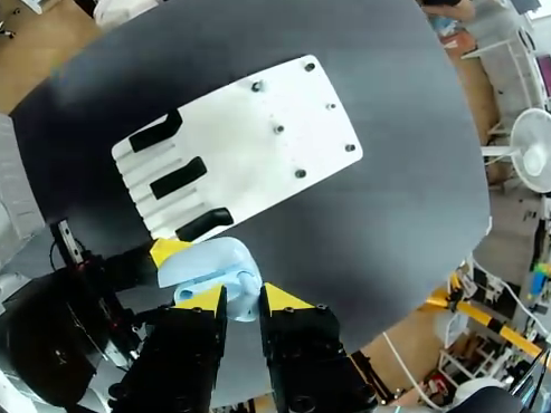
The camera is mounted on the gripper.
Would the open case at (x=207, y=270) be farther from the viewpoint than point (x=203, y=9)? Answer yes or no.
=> no
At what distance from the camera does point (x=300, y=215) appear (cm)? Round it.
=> 31 cm
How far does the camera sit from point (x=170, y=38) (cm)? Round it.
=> 24 cm
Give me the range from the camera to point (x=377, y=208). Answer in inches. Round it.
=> 13 in
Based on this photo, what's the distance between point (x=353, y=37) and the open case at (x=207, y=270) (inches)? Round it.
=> 15 in
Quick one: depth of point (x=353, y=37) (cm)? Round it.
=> 29 cm
